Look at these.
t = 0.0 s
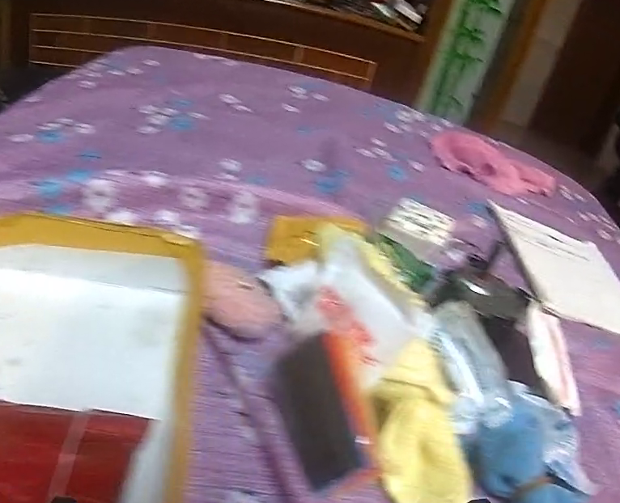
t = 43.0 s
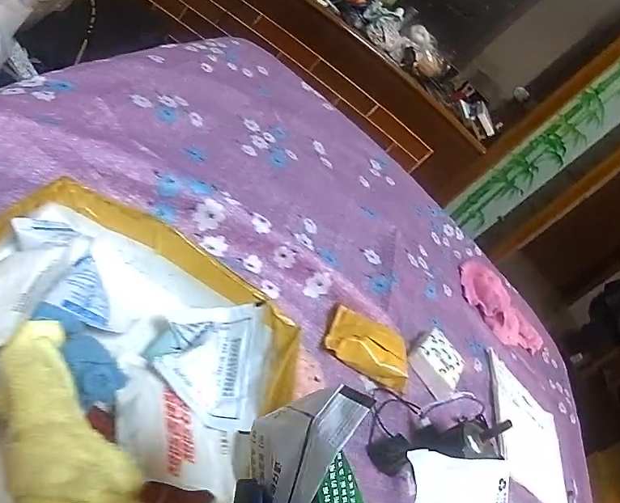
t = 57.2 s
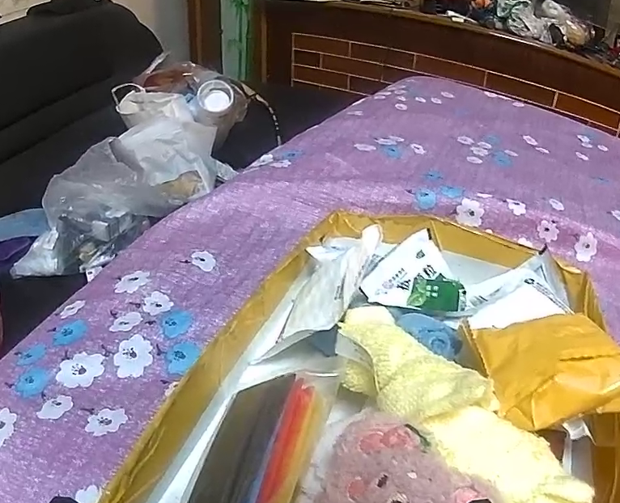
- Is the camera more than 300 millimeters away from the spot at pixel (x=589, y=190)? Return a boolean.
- True
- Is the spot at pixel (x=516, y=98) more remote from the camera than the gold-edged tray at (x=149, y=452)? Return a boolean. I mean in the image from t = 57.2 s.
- True
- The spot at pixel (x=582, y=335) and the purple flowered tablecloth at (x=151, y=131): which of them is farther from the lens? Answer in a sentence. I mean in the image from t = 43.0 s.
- The spot at pixel (x=582, y=335), it's more distant.
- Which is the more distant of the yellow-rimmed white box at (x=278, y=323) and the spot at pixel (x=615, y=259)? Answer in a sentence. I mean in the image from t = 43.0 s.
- That would be the spot at pixel (x=615, y=259).
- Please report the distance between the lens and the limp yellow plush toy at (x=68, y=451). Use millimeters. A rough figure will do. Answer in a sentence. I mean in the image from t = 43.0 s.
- The limp yellow plush toy at (x=68, y=451) sits about 140 millimeters away.
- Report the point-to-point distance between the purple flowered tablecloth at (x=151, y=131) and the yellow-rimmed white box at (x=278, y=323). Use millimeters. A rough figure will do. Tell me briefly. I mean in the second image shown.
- 234 millimeters or so.
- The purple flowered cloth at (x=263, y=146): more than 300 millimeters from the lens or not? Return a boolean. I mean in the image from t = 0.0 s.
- True
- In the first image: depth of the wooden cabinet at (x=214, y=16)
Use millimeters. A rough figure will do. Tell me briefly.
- 1203 millimeters from the camera.
